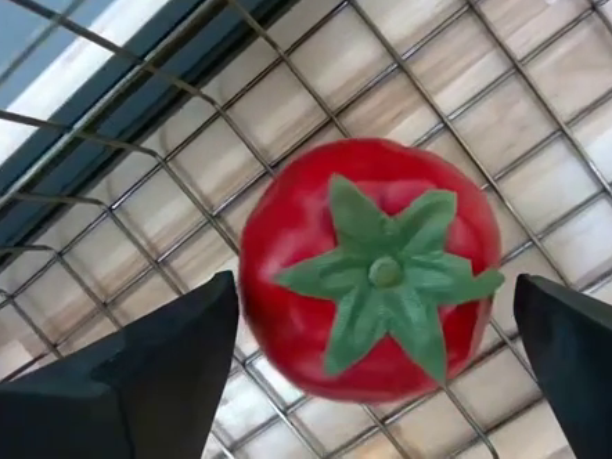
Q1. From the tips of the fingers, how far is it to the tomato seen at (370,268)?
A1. It's 16 mm.

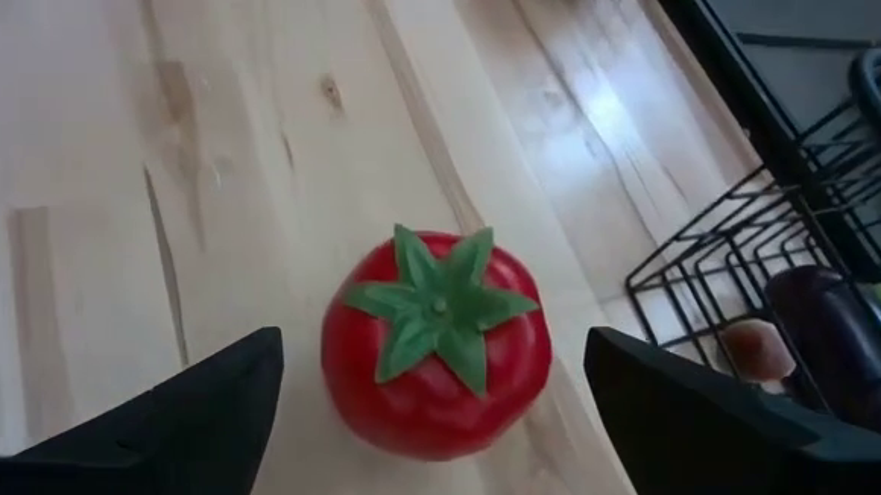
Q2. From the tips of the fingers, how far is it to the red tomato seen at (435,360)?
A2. It's 16 mm.

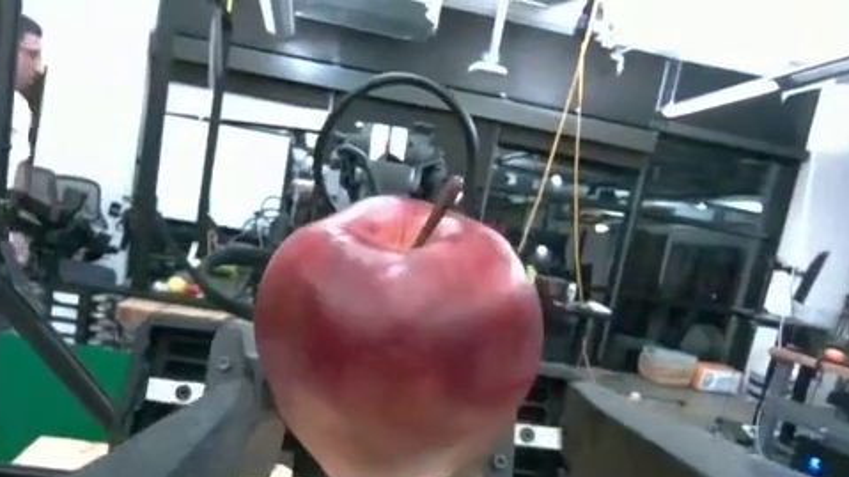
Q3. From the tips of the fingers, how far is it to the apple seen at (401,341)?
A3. It's 14 mm.

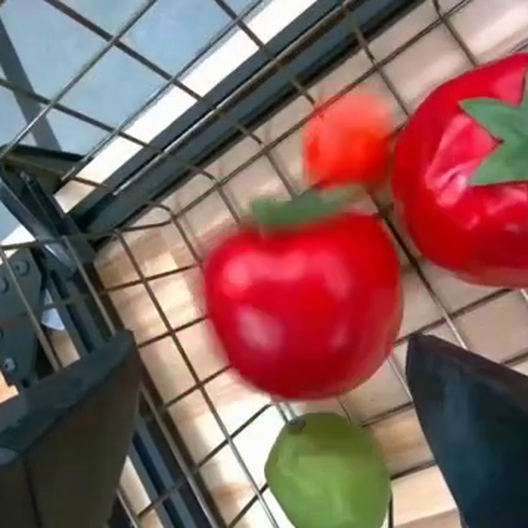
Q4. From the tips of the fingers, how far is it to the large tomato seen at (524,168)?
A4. It's 78 mm.

